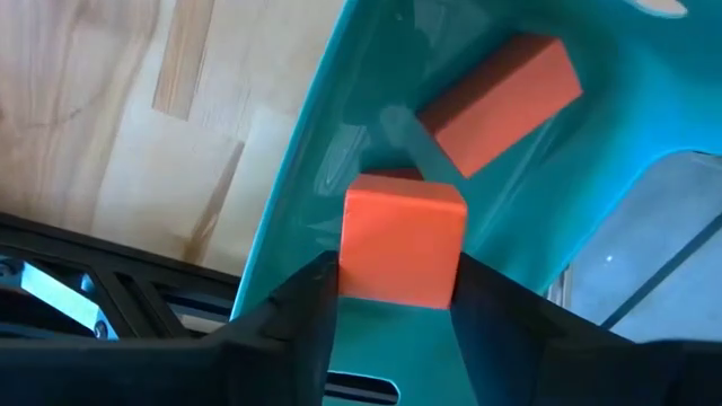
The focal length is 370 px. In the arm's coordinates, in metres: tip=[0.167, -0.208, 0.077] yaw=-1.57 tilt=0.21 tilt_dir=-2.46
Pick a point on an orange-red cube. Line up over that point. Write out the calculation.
Orange-red cube: at (403, 227)
Going straight down, the gripper lands at: (397, 270)
Offset right in the image ≈ -0.002 m
Offset up in the image ≈ 0.021 m
Image right, in the arm's axes = (cos(yaw), sin(yaw)) = (cos(-1.57), sin(-1.57)) = (0.001, -1.000)
Image up, in the arm's axes = (-sin(yaw), cos(yaw)) = (1.000, 0.001)
Move = offset right × image right + offset up × image up = -0.002 × (0.001, -1.000) + 0.021 × (1.000, 0.001) = (0.021, 0.002) m
Goal = tip + move = (0.167, -0.208) + (0.021, 0.002) = (0.188, -0.206) m
Length of the move = √(0.021² + 0.002²) = 0.021 m
Already lined up (within 0.02 m)? 0.021 ≥ 0.02, so no
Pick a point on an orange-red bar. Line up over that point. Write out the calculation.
Orange-red bar: at (502, 99)
Going straight down, the gripper lands at: (397, 270)
Offset right in the image ≈ 0.055 m
Offset up in the image ≈ 0.035 m
Image right, in the arm's axes = (cos(yaw), sin(yaw)) = (cos(-1.57), sin(-1.57)) = (0.001, -1.000)
Image up, in the arm's axes = (-sin(yaw), cos(yaw)) = (1.000, 0.001)
Move = offset right × image right + offset up × image up = 0.055 × (0.001, -1.000) + 0.035 × (1.000, 0.001) = (0.035, -0.055) m
Goal = tip + move = (0.167, -0.208) + (0.035, -0.055) = (0.202, -0.263) m
Length of the move = √(0.035² + (-0.055)²) = 0.065 m
Already lined up (within 0.02 m)? 0.065 ≥ 0.02, so no
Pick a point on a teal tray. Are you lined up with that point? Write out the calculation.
Teal tray: at (317, 148)
Going straight down, the gripper lands at: (397, 270)
Offset right in the image ≈ -0.022 m
Offset up in the image ≈ 0.006 m
Image right, in the arm's axes = (cos(yaw), sin(yaw)) = (cos(-1.57), sin(-1.57)) = (0.001, -1.000)
Image up, in the arm's axes = (-sin(yaw), cos(yaw)) = (1.000, 0.001)
Move = offset right × image right + offset up × image up = -0.022 × (0.001, -1.000) + 0.006 × (1.000, 0.001) = (0.006, 0.022) m
Goal = tip + move = (0.167, -0.208) + (0.006, 0.022) = (0.173, -0.186) m
Length of the move = √(0.006² + 0.022²) = 0.023 m
Lined up (within 0.02 m)? 0.023 ≥ 0.02, so no
